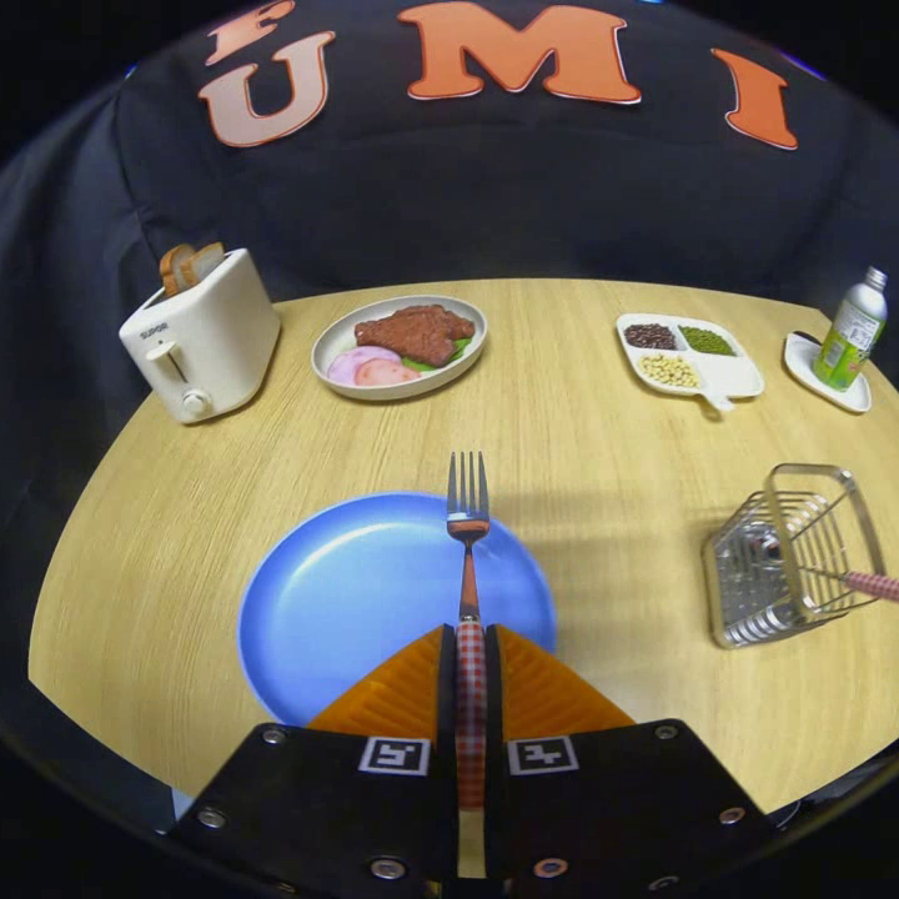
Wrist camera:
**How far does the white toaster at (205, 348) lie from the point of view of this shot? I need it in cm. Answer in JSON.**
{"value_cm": 32.7}

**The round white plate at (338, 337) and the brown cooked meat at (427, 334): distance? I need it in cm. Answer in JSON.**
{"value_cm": 12.0}

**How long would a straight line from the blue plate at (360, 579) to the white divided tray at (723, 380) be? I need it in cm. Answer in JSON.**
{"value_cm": 38.7}

